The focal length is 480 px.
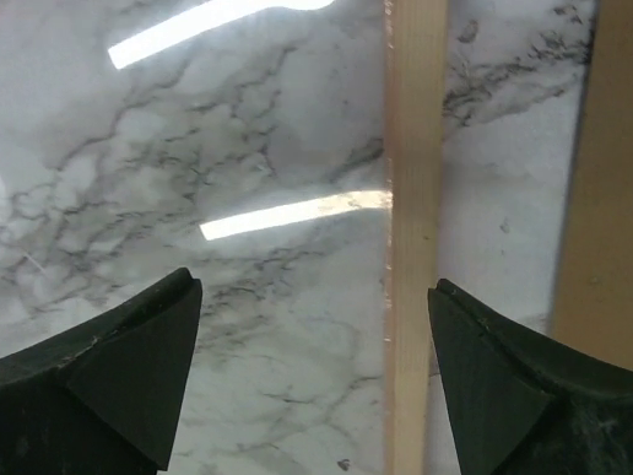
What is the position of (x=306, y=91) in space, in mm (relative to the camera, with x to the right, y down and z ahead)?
(-4, -55, 179)

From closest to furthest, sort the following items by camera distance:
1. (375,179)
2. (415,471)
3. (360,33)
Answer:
(360,33) → (375,179) → (415,471)

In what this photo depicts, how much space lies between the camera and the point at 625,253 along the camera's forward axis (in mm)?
180

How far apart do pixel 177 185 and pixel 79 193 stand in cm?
5.0

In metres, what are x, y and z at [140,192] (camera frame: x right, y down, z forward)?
(-0.078, -0.020, 0.215)

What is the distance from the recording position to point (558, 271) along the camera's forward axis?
7.51 inches

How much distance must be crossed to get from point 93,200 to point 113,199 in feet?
0.034

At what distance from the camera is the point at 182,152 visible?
0.663 feet

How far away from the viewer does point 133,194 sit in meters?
0.217

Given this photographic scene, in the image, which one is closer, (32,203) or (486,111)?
(486,111)

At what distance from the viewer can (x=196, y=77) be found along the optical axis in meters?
0.186

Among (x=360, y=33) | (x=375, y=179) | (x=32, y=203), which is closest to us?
(x=360, y=33)

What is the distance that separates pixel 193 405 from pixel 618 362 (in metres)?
0.216

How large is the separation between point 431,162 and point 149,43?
0.384ft

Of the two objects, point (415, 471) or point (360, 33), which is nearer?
point (360, 33)

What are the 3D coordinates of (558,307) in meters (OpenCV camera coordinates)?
(0.101, 0.029, 0.197)

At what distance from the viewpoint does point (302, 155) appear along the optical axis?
7.54 inches

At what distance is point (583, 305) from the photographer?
0.635 ft

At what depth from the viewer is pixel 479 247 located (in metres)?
0.193

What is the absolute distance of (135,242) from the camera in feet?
0.752

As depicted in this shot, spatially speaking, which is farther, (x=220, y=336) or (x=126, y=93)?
(x=220, y=336)

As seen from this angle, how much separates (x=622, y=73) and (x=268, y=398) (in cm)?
21.6

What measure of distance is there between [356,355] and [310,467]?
0.295 ft
